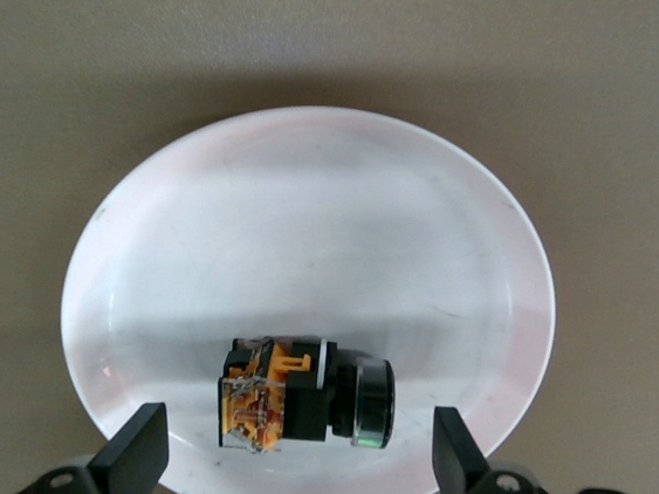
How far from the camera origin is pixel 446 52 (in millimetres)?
150

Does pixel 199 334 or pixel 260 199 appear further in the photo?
pixel 199 334

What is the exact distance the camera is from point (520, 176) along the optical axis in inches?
6.58

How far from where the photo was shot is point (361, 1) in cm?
14.3

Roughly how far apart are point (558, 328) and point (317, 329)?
0.104 meters

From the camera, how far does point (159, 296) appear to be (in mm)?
175

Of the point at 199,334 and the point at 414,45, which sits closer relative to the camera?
the point at 414,45

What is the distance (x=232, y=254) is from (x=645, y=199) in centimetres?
16.0

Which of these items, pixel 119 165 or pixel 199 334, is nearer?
pixel 119 165

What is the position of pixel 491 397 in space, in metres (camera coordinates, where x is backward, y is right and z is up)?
(-0.193, 0.070, -0.065)

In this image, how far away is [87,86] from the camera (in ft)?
0.487

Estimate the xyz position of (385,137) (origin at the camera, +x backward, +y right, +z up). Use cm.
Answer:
(-14.8, 1.8, 3.6)

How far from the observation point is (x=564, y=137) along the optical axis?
162mm

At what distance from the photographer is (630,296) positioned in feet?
0.619

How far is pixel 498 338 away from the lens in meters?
0.186

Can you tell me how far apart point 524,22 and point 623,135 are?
0.184 ft

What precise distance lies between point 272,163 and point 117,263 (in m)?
0.067
